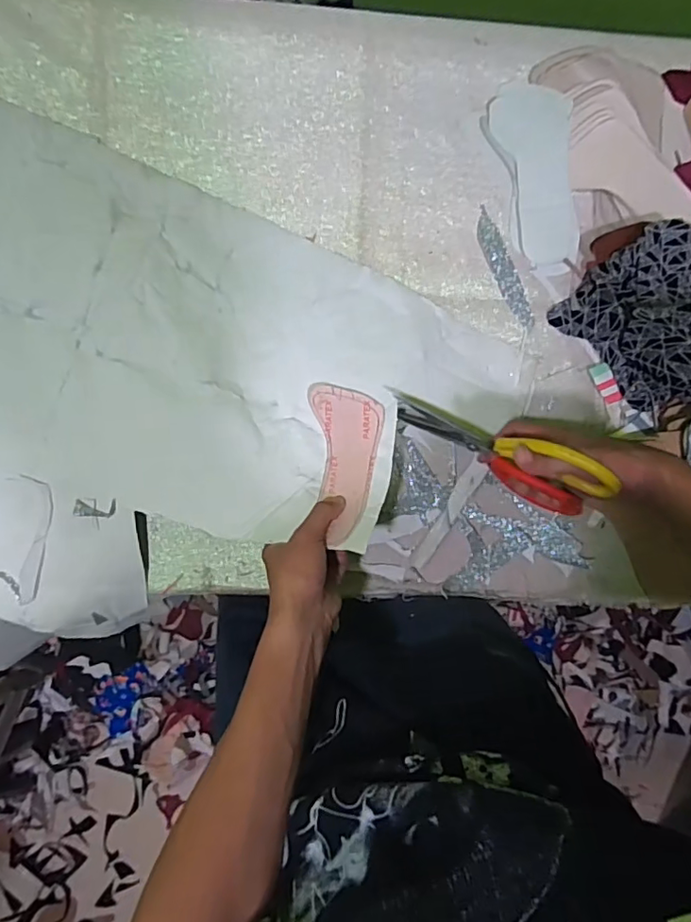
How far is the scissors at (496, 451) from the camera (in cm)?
49.4
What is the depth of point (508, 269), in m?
0.567
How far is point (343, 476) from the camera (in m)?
0.506
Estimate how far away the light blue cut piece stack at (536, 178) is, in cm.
55.2
